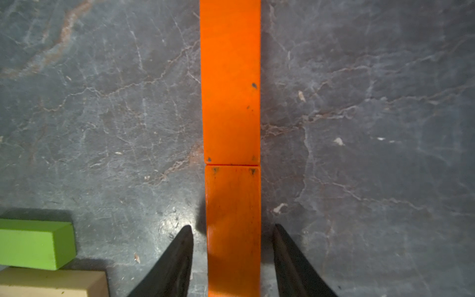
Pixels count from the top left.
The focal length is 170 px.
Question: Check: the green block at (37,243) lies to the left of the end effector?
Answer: Yes

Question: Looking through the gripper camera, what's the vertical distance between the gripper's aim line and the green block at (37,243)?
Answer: Down: 17 millimetres

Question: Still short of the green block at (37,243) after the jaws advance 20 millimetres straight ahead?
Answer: No

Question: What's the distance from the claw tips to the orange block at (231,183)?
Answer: ~34 millimetres

